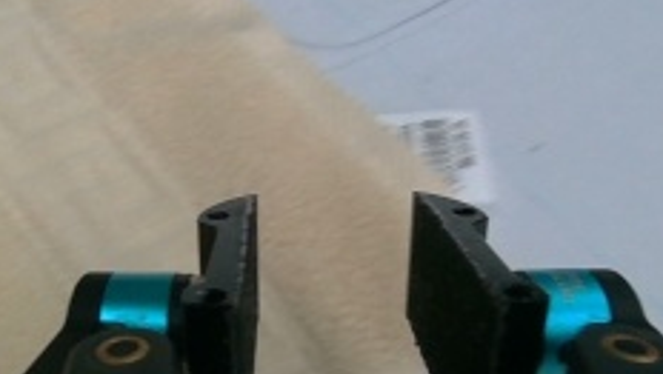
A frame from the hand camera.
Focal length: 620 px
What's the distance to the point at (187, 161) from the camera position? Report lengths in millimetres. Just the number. 170
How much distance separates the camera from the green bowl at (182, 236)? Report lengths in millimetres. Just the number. No green bowl in this image.
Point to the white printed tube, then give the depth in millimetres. Not in frame.
